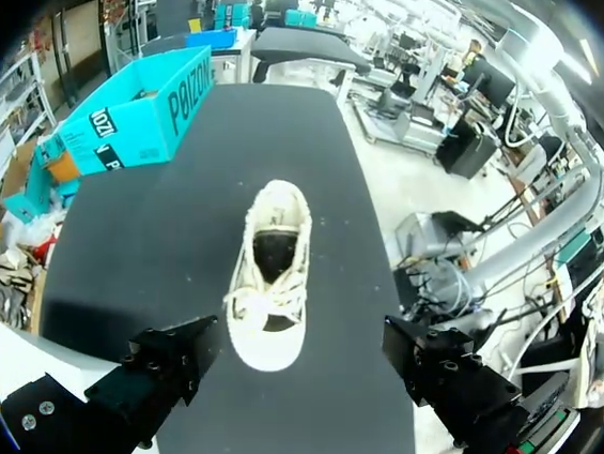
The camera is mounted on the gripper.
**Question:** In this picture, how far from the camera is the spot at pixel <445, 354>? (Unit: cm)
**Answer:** 5.9 centimetres

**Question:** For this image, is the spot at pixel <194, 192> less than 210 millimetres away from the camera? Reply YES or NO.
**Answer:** NO

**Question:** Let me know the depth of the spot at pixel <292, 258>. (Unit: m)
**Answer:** 0.252 metres

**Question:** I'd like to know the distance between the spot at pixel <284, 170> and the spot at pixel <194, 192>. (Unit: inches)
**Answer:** 7.0 inches

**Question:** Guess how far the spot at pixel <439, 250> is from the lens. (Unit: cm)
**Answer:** 99.3 centimetres

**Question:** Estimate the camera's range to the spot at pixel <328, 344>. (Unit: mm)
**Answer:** 279 millimetres

